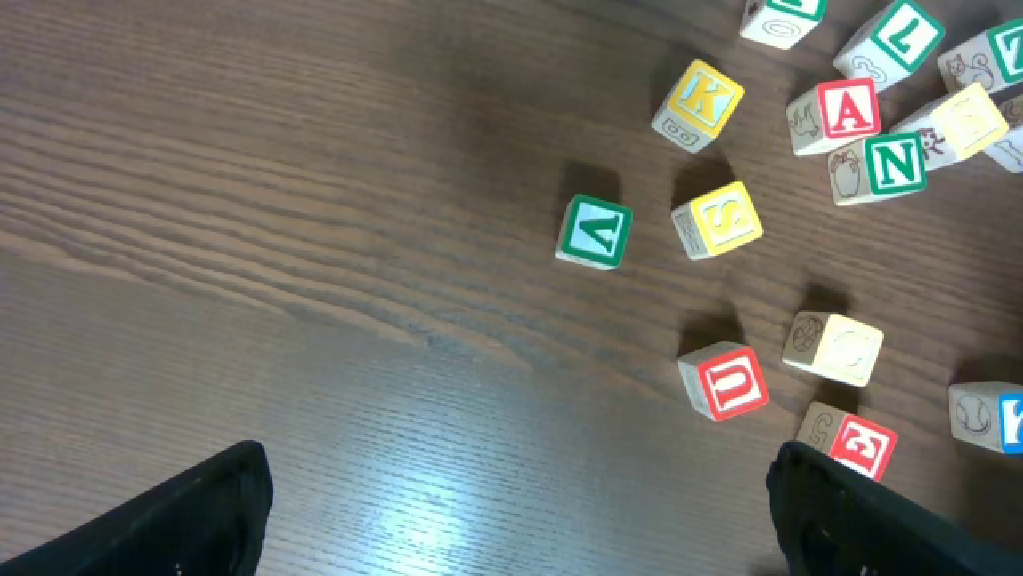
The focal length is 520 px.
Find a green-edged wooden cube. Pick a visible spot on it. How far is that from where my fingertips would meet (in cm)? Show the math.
Where the fingertips would meet: at (510, 473), depth ≈ 9.5 cm
Green-edged wooden cube: at (598, 221), depth ≈ 25.7 cm
Ahead = object depth - fingertip depth = 25.7 - 9.5 = 16.2 cm
Right of the fingertips ≈ 4.2 cm
Down from the fingertips ≈ -6.7 cm
Total distance = √(ahead² + right² + down²) = √(16.2² + 4.2² + (-6.7)²) = 18.0 cm
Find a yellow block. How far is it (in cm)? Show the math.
Location: (705, 98)
Edges: (679, 81), (730, 115)
Apparent size = √((730 - 679)² + (115 - 81)²) = 61 px
Physical size ≈ 3.1 cm
Depth = focal length × physical size / apparent size = 520 × 3.1 / 61 = 26.4 cm
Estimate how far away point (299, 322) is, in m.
0.283
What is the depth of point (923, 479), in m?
0.288
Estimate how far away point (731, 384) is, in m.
0.257
